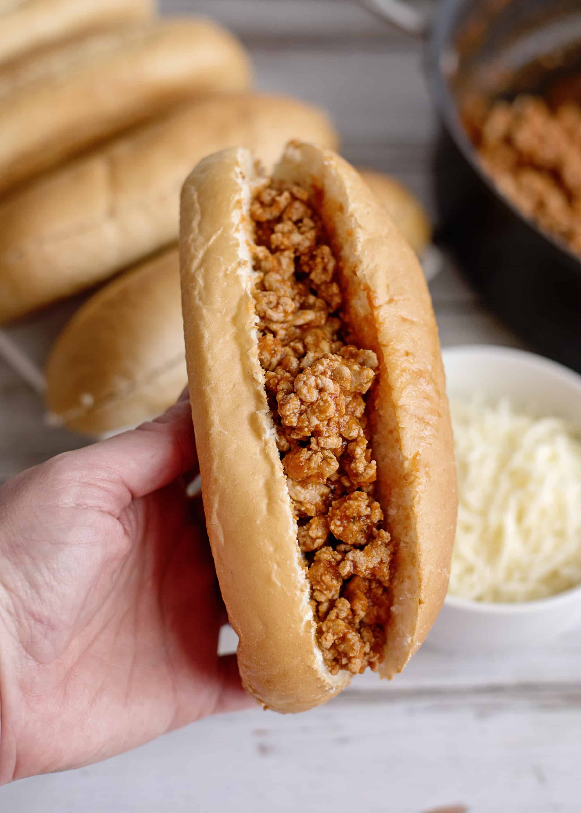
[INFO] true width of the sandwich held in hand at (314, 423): 6.9 centimeters
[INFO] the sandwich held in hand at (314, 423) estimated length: 15.0 centimeters
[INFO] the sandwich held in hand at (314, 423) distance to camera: 29.7 centimeters
